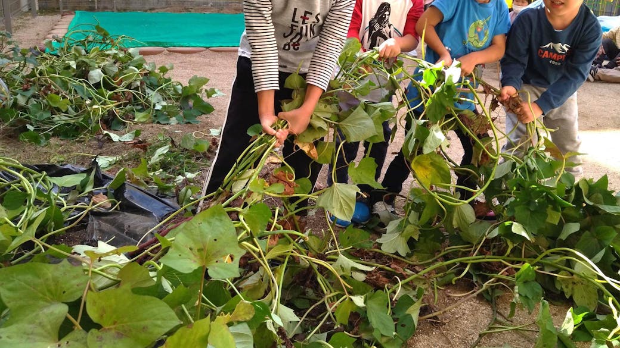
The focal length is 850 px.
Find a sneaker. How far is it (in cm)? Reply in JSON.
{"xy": [356, 216], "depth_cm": 317.4}
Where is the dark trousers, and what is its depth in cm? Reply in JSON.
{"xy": [246, 119], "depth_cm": 284.9}
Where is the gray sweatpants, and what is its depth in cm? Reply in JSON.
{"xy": [552, 122], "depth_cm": 332.7}
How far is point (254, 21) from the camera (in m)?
2.531
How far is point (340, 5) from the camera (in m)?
2.624
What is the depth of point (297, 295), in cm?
255.0
